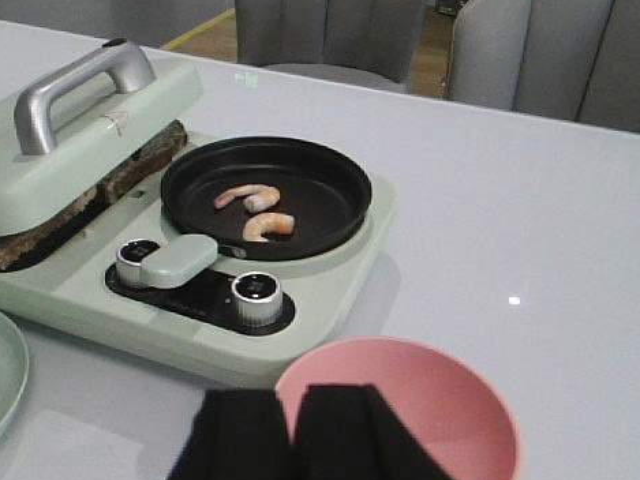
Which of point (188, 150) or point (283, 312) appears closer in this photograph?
point (283, 312)

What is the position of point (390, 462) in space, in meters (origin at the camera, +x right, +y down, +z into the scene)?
(0.009, 0.029, 0.087)

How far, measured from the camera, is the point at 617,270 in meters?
0.59

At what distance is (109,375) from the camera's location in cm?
44.6

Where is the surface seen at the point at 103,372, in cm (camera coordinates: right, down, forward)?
(-14.8, 9.1, 44.8)

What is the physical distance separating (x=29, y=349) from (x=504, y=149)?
0.55 meters

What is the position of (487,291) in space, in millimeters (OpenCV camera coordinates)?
(136, 42, 557)

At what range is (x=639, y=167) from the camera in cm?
75.4

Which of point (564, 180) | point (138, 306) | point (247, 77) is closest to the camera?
point (138, 306)

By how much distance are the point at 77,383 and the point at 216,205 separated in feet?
0.56

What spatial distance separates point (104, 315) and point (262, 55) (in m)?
1.42

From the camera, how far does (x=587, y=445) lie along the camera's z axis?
1.426ft

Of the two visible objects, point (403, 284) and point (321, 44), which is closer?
point (403, 284)

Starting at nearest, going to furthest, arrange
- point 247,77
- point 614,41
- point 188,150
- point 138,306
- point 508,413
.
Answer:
point 508,413 → point 138,306 → point 188,150 → point 247,77 → point 614,41

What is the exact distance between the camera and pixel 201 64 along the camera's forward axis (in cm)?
93.3

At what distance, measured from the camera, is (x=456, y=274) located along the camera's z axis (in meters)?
0.57

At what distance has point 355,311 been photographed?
20.55 inches

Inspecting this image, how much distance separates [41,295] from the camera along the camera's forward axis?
426 millimetres

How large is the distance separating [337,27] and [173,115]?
1290mm

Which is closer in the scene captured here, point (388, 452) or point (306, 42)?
point (388, 452)

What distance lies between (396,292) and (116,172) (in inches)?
9.46

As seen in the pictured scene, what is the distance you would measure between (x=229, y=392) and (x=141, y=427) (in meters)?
0.34

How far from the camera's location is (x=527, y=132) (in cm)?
81.0
